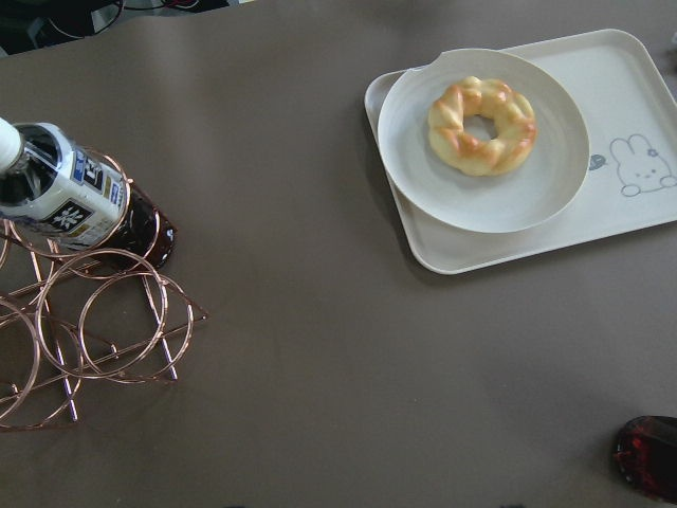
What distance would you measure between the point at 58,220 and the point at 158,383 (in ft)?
0.59

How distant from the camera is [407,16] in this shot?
53.8 cm

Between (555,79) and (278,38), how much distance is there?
0.29m

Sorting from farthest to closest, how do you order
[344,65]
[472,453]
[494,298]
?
[344,65] → [494,298] → [472,453]

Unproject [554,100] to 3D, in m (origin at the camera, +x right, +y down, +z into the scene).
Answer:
(0.212, -0.155, 0.484)

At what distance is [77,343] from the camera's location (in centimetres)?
42.8

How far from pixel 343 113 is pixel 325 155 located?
0.165ft

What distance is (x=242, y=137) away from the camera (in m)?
0.49

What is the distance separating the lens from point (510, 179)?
472 mm

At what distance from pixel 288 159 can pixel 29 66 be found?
11.88 inches

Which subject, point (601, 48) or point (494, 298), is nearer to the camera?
point (494, 298)

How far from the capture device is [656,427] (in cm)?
37.3

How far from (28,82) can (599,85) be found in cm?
59.7

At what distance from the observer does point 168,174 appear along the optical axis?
1.578 ft

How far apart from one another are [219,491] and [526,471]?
24.8 cm

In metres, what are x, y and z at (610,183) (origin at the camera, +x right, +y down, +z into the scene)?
(0.263, -0.071, 0.475)

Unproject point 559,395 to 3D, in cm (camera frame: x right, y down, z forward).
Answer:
(18.6, 11.7, 41.6)

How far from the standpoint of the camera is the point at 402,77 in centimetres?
48.2

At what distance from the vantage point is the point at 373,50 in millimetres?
525

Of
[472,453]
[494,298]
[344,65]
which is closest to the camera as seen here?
[472,453]

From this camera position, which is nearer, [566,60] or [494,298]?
[494,298]

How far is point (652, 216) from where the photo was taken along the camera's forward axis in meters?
0.46

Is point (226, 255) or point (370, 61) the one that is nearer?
point (226, 255)
